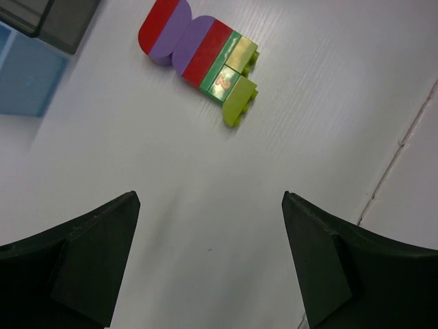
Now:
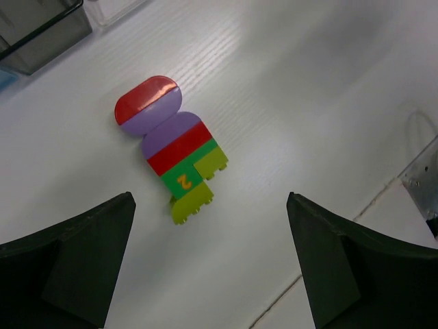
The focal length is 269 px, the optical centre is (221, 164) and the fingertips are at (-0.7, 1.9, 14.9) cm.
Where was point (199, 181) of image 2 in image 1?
[237, 76]
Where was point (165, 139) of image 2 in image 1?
[190, 50]
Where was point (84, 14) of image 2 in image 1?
out of view
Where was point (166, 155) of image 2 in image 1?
[196, 65]
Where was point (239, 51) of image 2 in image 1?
out of view
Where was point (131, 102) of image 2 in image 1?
[150, 28]
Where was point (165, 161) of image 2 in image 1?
[197, 71]
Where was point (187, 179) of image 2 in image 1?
[225, 79]
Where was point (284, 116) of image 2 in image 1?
out of view
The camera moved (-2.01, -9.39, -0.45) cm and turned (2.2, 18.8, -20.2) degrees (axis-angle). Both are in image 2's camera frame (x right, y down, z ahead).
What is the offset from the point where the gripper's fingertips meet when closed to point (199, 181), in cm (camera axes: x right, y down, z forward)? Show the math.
In image 1: (237, 76)
Lens distortion: small
Without the rotation = (237, 76) rotated by (-2.2, -18.8, 20.2) degrees = (178, 81)
Disparity in y = 81 - 181 = -100 px
Pixels from centre = 81 - 164 = -83 px
Depth = (focal length * move down - pixels from centre * move ahead) / disparity = (269 * (-9.39) - (-83) * (-0.45)) / (-100) = (-2525.91 - 37.35) / (-100) = -2563.26 / (-100) = 25.6 cm
Right of the camera = (x - centre x) * depth / focal length = (199 - 221) * 25.6 / 269 = -2.1 cm
Down from the camera = (y - centre y) * depth / focal length = (181 - 164) * 25.6 / 269 = 1.6 cm
From the fingertips = (right, down, depth) - fingertips = (-2.1, 1.6, 25.6) - (-0.7, 1.9, 14.9) = (-1.4, -0.3, 10.7) cm
Between the fingers? no
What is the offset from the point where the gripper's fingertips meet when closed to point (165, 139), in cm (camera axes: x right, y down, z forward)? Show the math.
In image 1: (190, 50)
Lens distortion: small
Without the rotation = (190, 50) rotated by (-2.2, -18.8, 20.2) degrees = (141, 35)
Disparity in y = 35 - 139 = -104 px
Pixels from centre = 35 - 164 = -129 px
Depth = (focal length * move down - pixels from centre * move ahead) / disparity = (269 * (-9.39) - (-129) * (-0.45)) / (-104) = (-2525.91 - 58.05) / (-104) = -2583.96 / (-104) = 24.8 cm
Right of the camera = (x - centre x) * depth / focal length = (165 - 221) * 24.8 / 269 = -5.2 cm
Down from the camera = (y - centre y) * depth / focal length = (139 - 164) * 24.8 / 269 = -2.3 cm
From the fingertips = (right, down, depth) - fingertips = (-5.2, -2.3, 24.8) - (-0.7, 1.9, 14.9) = (-4.5, -4.2, 9.9) cm
Between the fingers? no
